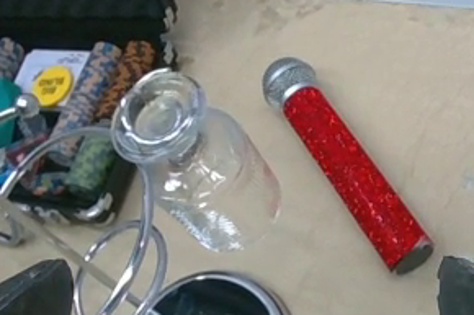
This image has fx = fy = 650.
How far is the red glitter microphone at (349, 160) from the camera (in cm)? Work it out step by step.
True size ~ 3.8 cm
Endpoints: (328, 176), (365, 150)
Size in the image = sqrt((365 - 328)**2 + (176 - 150)**2) = 45 px
Distance = focal length * true size / size in the image = 650 * 3.8 / 45 = 54.9 cm
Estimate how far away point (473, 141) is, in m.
0.538
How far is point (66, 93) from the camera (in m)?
0.684
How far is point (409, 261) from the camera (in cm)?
48.9
